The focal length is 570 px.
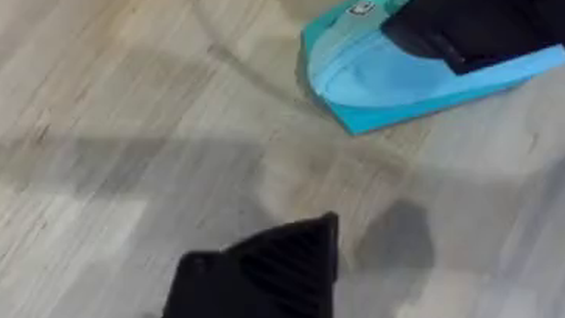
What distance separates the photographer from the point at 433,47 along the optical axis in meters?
0.235

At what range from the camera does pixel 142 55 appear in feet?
1.141

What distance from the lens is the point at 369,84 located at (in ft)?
1.083

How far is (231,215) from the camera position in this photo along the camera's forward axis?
1.141ft

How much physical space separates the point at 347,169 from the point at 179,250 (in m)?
0.117

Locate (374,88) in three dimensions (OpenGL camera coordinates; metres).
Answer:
(0.055, 0.042, -0.333)

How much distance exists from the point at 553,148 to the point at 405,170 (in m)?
0.124

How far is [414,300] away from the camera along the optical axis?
14.49 inches

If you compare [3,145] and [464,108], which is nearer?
[3,145]

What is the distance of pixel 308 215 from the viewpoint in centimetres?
35.9

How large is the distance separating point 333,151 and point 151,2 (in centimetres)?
14.2

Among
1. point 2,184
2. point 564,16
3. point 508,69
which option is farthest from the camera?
point 508,69

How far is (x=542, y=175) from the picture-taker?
403mm

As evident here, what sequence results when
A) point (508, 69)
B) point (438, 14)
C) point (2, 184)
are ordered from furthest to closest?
1. point (508, 69)
2. point (2, 184)
3. point (438, 14)

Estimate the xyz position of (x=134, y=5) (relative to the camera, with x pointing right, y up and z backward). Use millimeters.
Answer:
(-86, 90, -350)

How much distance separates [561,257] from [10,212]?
363 mm

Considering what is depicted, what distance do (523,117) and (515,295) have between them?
0.425ft

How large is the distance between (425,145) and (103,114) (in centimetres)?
20.5

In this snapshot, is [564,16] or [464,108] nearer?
[564,16]

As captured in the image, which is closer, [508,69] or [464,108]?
[508,69]

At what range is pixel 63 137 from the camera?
0.332 meters

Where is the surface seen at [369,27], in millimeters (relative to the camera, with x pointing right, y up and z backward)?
(47, 70, -306)

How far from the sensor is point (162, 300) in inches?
13.11
